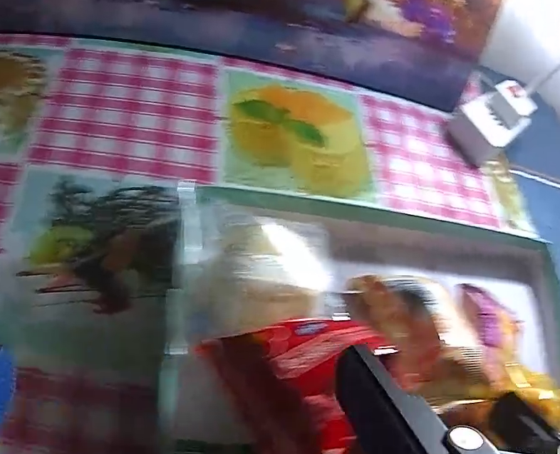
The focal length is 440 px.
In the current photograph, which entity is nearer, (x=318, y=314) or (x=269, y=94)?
(x=318, y=314)

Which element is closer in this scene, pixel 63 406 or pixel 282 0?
pixel 63 406

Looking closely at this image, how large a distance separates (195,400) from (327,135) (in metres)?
0.215

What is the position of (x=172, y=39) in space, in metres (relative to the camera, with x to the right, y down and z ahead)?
(-0.082, -0.154, 0.326)

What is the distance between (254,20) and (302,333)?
0.850ft

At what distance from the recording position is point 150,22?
1.025 ft

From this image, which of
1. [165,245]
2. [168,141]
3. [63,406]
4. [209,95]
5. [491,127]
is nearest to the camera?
[63,406]

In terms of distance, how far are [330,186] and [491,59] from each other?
363 mm

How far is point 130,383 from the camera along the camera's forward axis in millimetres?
198

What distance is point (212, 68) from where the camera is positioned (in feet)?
1.083

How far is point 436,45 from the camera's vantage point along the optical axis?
0.352 metres

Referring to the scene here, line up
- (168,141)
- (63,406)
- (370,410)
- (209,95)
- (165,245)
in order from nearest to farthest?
1. (370,410)
2. (63,406)
3. (165,245)
4. (168,141)
5. (209,95)

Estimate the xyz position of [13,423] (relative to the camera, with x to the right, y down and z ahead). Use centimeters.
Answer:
(-12.4, 9.8, 16.7)

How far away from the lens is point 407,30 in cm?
34.0

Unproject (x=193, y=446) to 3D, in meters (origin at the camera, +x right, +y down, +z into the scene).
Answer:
(-0.036, 0.103, 0.183)

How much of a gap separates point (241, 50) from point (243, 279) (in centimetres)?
22.1

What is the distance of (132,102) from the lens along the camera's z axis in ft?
0.945

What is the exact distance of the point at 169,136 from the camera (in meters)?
0.282

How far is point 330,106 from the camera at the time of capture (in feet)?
1.142

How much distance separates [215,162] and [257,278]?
0.109m

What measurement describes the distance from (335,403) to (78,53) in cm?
31.0

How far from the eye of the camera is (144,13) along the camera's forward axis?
1.003 feet

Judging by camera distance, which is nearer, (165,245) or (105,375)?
(105,375)
